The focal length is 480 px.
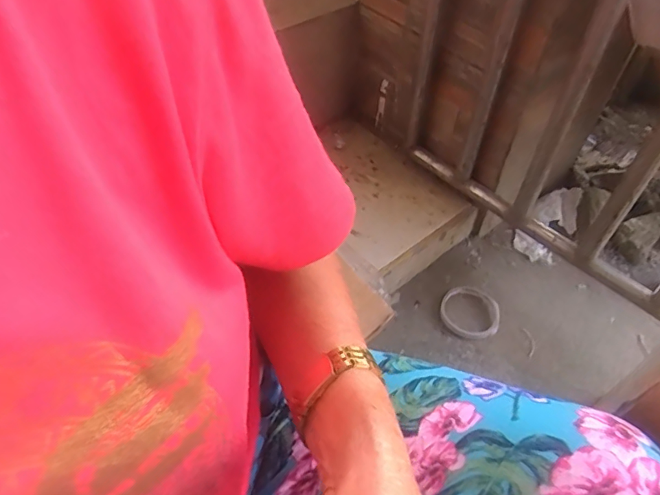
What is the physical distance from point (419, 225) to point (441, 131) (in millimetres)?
149

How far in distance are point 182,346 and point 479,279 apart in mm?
622

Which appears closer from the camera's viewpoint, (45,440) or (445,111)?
(45,440)

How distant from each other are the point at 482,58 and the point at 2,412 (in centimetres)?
62.3

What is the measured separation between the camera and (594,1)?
0.491 metres

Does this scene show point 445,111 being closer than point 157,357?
No

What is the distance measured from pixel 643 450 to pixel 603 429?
0.74 inches

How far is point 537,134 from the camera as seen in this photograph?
0.629 meters

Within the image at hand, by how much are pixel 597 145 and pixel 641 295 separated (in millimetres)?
529

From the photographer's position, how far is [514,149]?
68.0 centimetres

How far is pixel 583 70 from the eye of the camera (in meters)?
0.491

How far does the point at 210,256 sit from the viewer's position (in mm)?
199

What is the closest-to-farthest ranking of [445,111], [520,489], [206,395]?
1. [206,395]
2. [520,489]
3. [445,111]

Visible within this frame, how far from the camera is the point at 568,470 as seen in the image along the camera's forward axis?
0.238 metres

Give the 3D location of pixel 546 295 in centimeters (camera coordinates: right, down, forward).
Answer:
(32.3, 7.2, 71.7)

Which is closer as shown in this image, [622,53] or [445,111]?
[445,111]

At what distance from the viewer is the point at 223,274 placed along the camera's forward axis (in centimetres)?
21.1

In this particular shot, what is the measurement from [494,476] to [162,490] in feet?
0.540

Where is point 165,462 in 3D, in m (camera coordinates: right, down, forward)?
(-0.063, 0.082, 0.184)

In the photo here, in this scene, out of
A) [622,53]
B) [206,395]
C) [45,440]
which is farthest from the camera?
[622,53]

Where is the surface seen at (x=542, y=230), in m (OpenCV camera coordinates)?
(0.289, -0.023, 0.654)

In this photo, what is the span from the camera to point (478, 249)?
2.509 ft

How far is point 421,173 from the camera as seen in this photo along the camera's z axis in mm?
792
